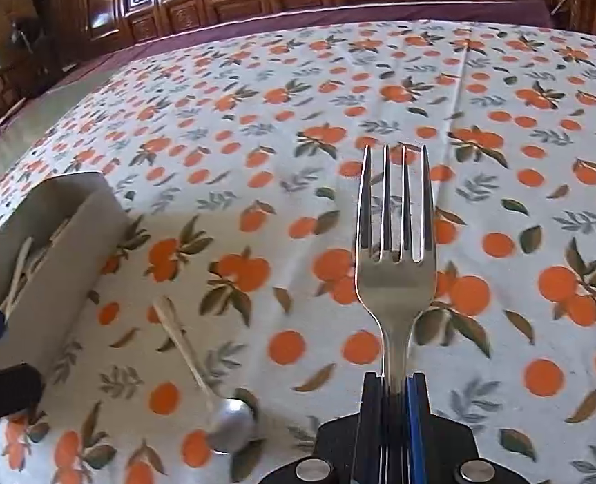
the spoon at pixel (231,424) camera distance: 0.207 m.
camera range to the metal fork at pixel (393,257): 0.143 m.
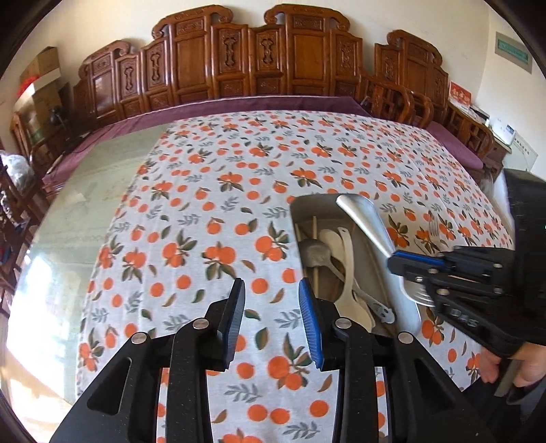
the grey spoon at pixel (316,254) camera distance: 0.259 m.
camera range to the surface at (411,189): 0.379 m.
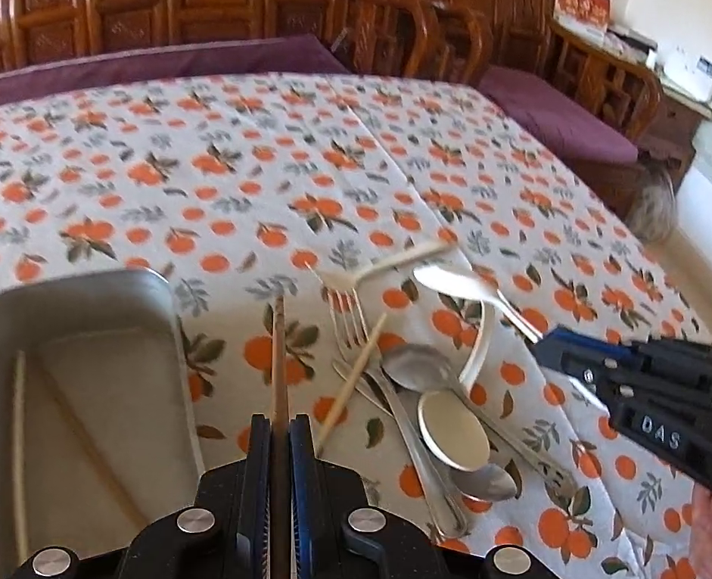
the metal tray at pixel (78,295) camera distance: 0.251 m.
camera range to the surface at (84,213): 0.363 m.
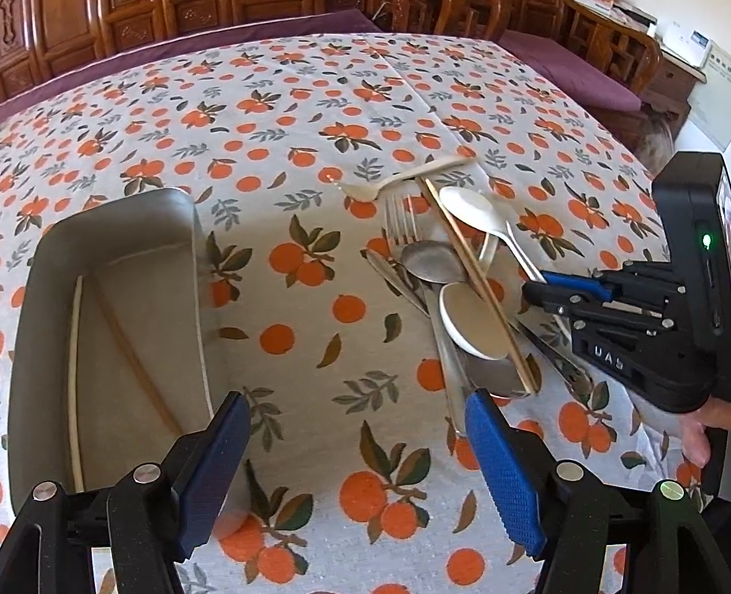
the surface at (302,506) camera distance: 0.173 m.
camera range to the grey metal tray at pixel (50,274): 0.196 m.
